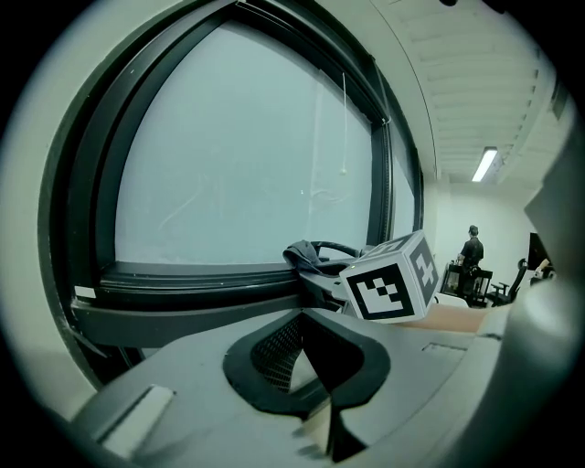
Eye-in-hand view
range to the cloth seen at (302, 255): 239 millimeters
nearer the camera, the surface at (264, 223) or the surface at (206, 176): The surface at (206, 176)
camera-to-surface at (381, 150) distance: 533 millimeters
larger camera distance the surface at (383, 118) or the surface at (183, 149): The surface at (383, 118)
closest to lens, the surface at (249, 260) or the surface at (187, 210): The surface at (187, 210)
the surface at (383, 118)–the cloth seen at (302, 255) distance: 792 millimeters
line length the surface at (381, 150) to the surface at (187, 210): 775 millimeters
